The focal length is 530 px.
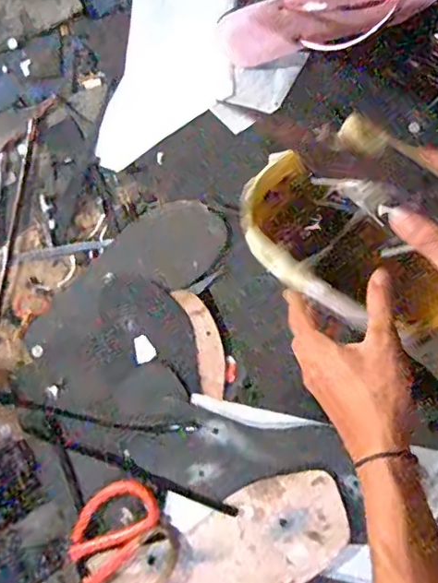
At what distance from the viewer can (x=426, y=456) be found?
1.656 ft

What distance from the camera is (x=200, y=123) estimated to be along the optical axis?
556 millimetres

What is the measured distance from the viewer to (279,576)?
1.661ft

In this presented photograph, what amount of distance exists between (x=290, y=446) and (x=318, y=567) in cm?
10.0

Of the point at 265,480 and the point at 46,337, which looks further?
the point at 46,337

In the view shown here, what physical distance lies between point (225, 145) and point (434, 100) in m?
0.221

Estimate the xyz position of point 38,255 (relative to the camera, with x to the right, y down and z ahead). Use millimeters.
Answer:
(-192, -42, 590)

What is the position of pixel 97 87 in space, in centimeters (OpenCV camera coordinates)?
(-13.9, -23.5, 59.0)

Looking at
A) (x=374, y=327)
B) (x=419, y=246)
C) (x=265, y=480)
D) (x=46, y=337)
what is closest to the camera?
(x=419, y=246)

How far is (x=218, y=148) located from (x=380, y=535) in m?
0.377

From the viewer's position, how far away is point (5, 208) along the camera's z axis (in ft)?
1.967

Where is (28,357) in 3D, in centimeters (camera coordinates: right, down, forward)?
(-19.0, 6.1, 57.4)

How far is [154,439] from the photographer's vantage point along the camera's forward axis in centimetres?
53.0

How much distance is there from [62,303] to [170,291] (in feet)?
0.383

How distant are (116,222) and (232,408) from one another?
22.7 cm

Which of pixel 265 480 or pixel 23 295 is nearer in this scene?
pixel 265 480

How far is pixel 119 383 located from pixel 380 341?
27.2 centimetres

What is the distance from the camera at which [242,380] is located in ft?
1.745

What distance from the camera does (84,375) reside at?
559 mm

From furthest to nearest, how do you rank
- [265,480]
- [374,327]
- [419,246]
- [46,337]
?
[46,337] > [265,480] > [374,327] > [419,246]

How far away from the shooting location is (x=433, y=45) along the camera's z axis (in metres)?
0.483

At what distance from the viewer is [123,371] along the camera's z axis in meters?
0.552
